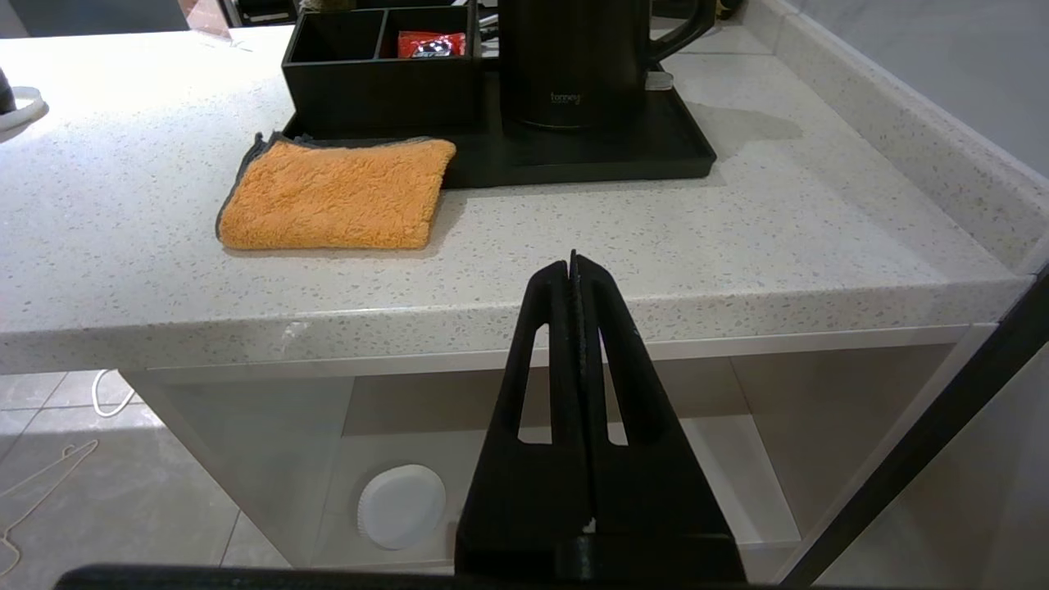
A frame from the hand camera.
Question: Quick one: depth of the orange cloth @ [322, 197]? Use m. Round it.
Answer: 0.37 m

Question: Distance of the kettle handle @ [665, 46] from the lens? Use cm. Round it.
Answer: 46 cm

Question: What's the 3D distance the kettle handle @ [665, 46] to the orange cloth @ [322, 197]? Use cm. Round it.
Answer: 32 cm

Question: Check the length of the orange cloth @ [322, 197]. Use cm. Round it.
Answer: 15 cm

